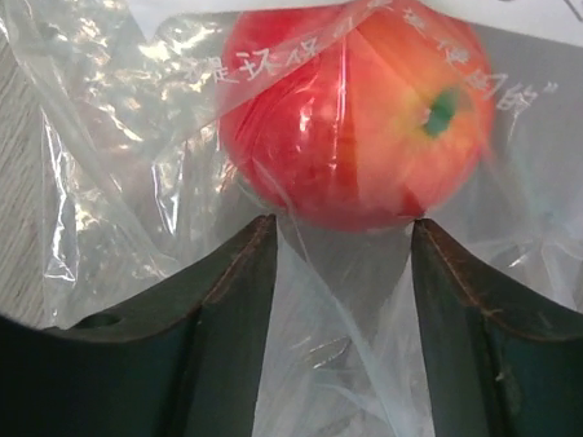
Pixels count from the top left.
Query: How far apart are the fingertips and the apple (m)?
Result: My estimate: 0.043 m.
